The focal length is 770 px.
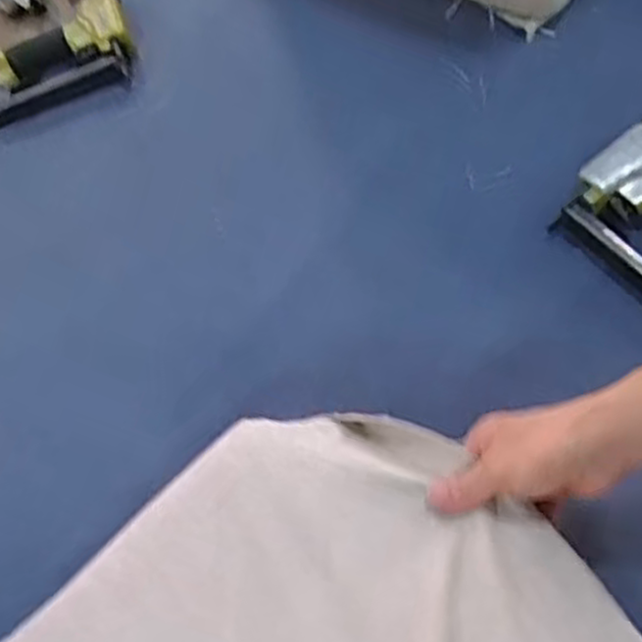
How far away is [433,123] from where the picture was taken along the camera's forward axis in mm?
820

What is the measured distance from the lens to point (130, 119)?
3.044 feet

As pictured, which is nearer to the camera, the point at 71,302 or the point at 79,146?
the point at 71,302

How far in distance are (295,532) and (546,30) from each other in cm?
63.7

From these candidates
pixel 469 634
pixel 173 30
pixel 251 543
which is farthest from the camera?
pixel 173 30

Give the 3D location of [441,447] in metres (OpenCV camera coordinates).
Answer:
(0.090, 0.094, 0.559)

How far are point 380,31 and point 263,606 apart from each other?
0.640m

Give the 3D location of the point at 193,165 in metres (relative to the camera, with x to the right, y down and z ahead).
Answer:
(-0.134, -0.164, 0.864)

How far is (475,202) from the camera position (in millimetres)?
773

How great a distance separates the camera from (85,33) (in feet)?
3.218

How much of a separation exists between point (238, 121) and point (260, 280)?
21.3cm

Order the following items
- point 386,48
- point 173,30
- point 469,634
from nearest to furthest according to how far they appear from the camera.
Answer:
point 469,634 < point 386,48 < point 173,30

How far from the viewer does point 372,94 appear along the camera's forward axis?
2.769 ft

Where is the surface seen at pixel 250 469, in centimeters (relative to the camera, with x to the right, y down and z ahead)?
(-5.3, 11.3, 57.8)

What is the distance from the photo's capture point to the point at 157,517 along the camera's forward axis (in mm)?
578

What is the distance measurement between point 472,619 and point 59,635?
292 millimetres

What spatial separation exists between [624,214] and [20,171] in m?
0.649

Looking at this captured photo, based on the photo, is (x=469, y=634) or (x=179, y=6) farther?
(x=179, y=6)

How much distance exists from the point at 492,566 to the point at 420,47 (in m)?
0.595

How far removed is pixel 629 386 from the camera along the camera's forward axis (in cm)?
47.4

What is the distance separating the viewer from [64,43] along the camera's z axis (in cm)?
99.1

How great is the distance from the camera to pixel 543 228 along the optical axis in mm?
734
